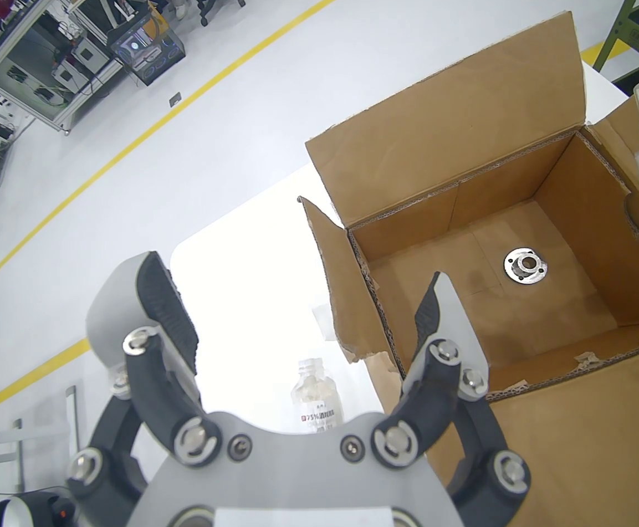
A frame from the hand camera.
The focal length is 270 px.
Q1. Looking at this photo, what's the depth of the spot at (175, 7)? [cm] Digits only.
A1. 239.8

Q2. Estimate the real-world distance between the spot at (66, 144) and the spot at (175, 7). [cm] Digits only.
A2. 184.1

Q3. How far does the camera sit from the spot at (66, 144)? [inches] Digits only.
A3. 97.2

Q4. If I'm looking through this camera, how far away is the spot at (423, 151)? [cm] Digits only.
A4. 30.4

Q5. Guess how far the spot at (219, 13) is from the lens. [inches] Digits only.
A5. 86.6

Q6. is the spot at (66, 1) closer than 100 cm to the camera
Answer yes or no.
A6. No

